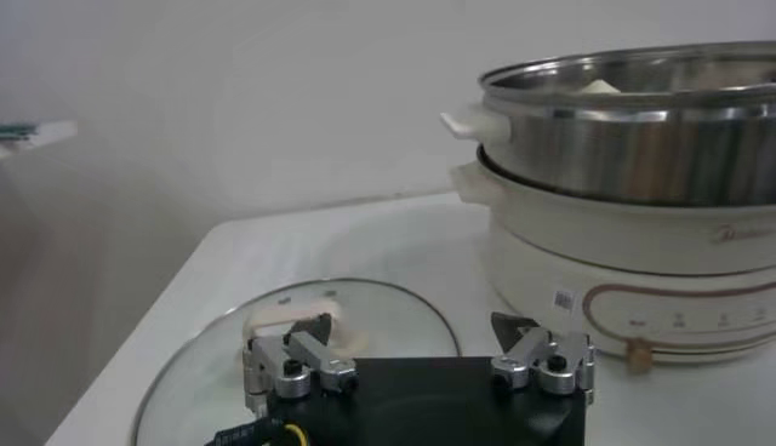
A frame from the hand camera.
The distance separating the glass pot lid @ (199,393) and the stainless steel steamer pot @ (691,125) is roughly 42.4 centimeters.
